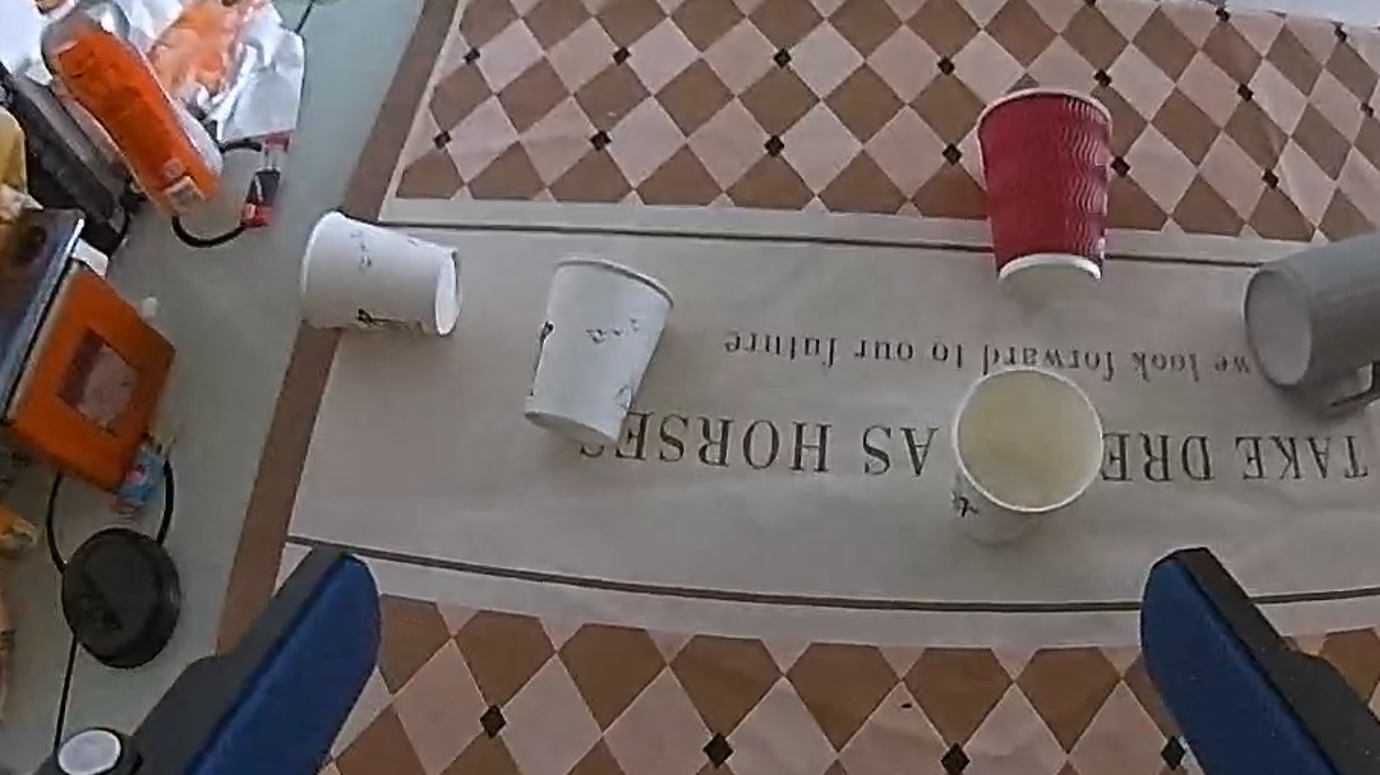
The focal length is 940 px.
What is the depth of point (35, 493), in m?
0.518
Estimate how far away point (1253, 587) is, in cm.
46.3
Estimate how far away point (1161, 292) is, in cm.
56.8
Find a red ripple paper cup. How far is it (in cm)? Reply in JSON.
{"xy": [1047, 140], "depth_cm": 53.6}
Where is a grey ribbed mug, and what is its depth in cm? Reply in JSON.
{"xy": [1342, 304], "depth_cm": 46.8}
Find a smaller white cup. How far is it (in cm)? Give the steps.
Location: (608, 312)
Opposite edges: (555, 431), (623, 265)
Apparent size = sqrt((623 - 555)^2 + (431 - 265)^2) = 179 px
Real size ≈ 9.8 cm
Distance = focal length * real size / apparent size = 940 * 9.8 / 179 = 51.5 cm
